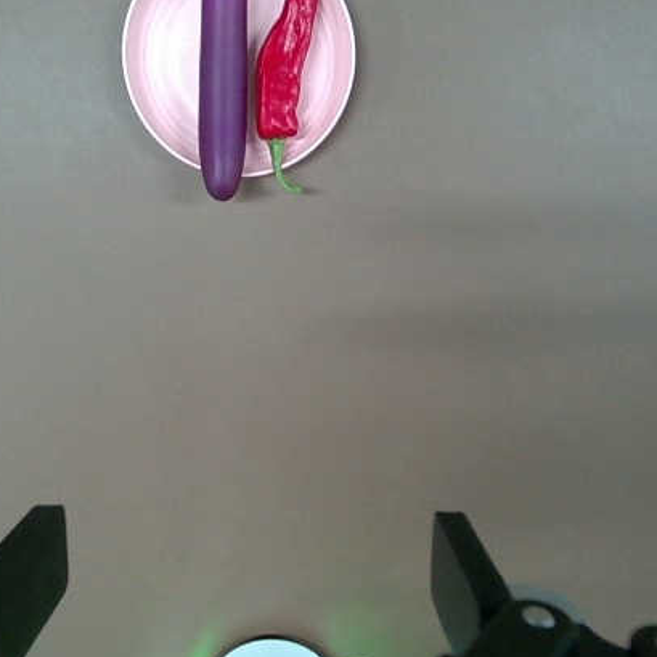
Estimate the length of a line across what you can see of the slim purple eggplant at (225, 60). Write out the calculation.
Real size ≈ 3.8 cm
Endpoints: (199, 60), (246, 60)
Size in pixels = 246 − 199 = 47 px
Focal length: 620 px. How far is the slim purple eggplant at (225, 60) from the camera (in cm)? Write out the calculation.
Depth = focal length × real size / size in pixels = 620 × 3.8 / 47 = 50.1 cm
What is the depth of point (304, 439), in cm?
64.8
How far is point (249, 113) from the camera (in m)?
0.562
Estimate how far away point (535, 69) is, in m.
0.554
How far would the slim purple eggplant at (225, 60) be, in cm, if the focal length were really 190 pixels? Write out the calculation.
Depth = focal length × real size / size in pixels = 190 × 3.8 / 47 = 15.4 cm
